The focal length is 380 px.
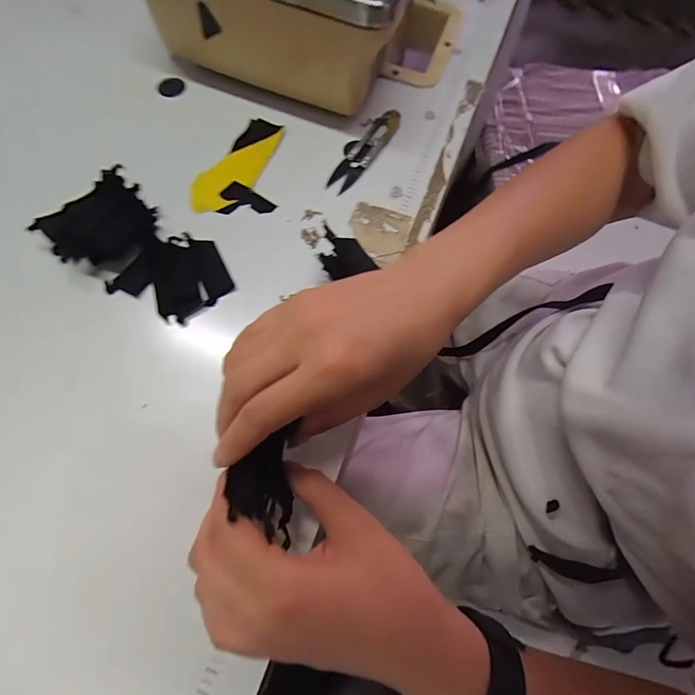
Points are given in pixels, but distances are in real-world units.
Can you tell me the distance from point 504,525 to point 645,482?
0.154 meters

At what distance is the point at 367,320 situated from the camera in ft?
0.593

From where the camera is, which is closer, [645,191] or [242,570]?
[242,570]

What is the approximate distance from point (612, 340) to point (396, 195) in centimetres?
21.2

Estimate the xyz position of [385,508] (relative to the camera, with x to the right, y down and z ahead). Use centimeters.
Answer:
(3.7, 15.9, 37.9)

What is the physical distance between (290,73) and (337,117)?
0.053m

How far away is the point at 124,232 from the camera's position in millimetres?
276

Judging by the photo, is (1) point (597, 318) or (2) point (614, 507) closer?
(2) point (614, 507)

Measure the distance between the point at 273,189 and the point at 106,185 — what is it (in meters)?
0.123

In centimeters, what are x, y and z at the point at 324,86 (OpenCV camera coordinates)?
(-2.0, -22.5, 33.0)

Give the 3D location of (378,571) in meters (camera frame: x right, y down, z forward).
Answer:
(0.014, 0.104, 0.178)

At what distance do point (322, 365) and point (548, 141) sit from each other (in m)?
0.909

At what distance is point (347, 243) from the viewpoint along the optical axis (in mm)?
269

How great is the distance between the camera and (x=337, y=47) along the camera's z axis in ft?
0.941

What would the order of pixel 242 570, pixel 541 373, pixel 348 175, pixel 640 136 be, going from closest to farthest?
1. pixel 242 570
2. pixel 640 136
3. pixel 348 175
4. pixel 541 373

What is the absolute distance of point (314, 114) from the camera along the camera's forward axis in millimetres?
353

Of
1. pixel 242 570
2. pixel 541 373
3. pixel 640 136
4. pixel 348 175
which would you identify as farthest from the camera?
pixel 541 373

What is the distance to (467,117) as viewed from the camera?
362 millimetres

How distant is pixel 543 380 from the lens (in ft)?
1.164

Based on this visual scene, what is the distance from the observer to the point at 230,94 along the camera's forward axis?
358mm

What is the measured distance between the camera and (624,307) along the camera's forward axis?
1.079ft

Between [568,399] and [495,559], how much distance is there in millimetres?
183
